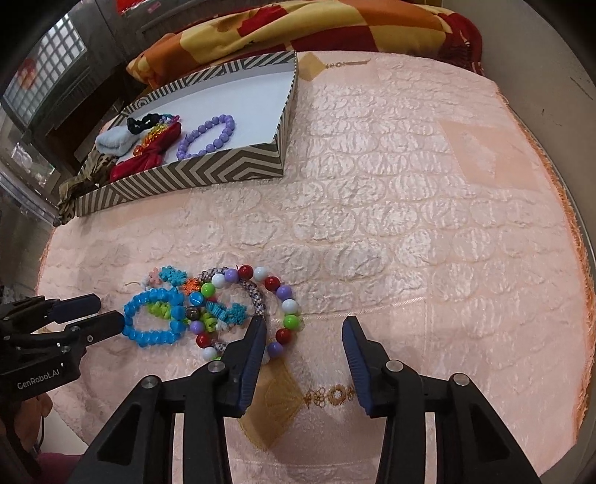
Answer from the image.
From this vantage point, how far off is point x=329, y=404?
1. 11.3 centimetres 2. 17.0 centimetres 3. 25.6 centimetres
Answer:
1. 11.3 centimetres
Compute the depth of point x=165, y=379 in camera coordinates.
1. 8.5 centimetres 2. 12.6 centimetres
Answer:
2. 12.6 centimetres
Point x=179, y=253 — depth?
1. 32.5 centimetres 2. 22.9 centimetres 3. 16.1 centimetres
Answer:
3. 16.1 centimetres
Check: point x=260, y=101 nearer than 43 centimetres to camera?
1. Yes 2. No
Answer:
1. Yes
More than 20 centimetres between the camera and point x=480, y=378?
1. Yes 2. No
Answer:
2. No
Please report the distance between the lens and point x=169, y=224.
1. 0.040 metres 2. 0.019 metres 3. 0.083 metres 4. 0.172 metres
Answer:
4. 0.172 metres
